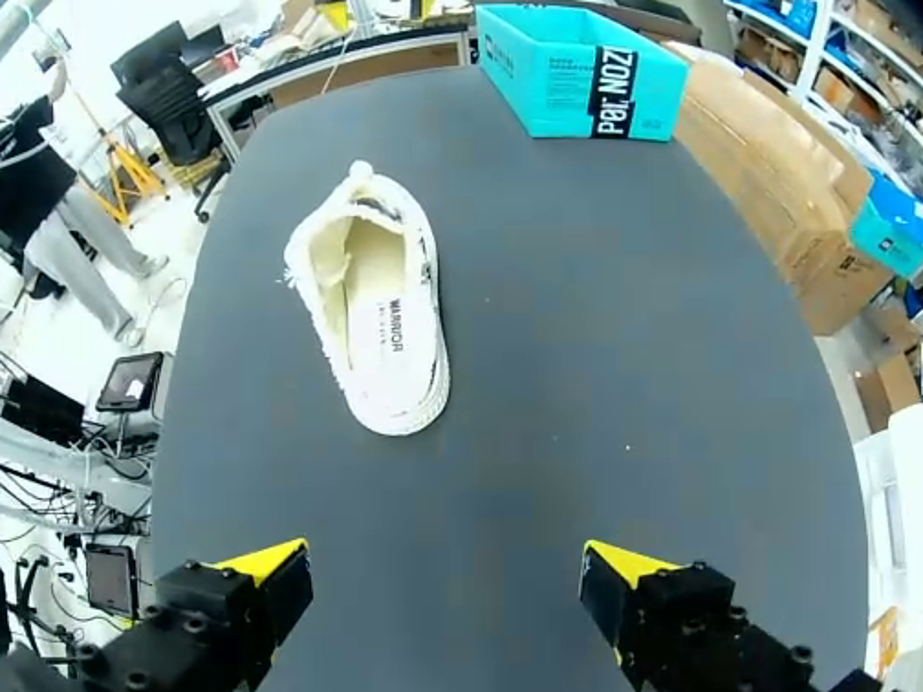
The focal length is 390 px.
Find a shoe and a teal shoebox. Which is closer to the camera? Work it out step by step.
Shoe: at (361, 257), depth ≈ 29.0 cm
Teal shoebox: at (568, 83), depth ≈ 32.9 cm
Depths: 29.0 < 32.9
Closer to the camera: shoe
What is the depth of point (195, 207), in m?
1.781
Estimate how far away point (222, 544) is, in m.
0.264
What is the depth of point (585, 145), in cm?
40.3
